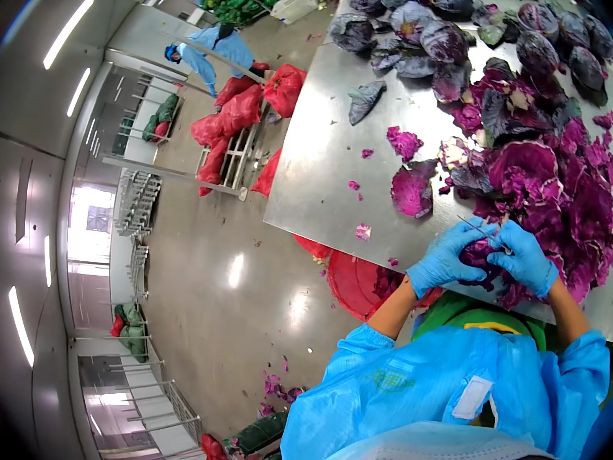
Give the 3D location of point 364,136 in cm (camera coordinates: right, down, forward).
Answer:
(15.6, -25.6, 59.5)

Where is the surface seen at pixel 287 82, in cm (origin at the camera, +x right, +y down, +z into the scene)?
(-12.8, -91.8, 126.3)

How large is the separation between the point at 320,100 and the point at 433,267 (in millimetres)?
647

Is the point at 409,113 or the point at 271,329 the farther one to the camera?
the point at 271,329

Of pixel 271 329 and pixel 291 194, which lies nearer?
pixel 291 194

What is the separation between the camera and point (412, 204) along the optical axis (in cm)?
48.6

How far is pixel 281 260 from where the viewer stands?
1.850 meters

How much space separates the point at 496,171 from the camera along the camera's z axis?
1.072 ft

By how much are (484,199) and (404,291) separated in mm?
261

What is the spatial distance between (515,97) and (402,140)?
0.314 meters

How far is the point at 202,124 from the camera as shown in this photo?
2.528 meters

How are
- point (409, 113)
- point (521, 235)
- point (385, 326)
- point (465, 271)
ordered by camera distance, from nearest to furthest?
point (521, 235) → point (465, 271) → point (385, 326) → point (409, 113)

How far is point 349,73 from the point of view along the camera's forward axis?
0.645 metres

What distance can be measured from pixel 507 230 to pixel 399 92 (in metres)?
0.466

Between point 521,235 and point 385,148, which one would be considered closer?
point 521,235

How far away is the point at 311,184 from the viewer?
696 mm

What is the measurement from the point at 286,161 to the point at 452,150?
524 mm

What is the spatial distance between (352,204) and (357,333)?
0.336 metres

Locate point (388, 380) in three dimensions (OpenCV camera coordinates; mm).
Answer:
(93, 175, 220)

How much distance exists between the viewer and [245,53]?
5.760 feet

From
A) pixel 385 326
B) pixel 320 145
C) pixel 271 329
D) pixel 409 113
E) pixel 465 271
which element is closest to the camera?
pixel 465 271

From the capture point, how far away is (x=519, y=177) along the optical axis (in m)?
0.304

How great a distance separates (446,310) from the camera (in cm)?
45.7
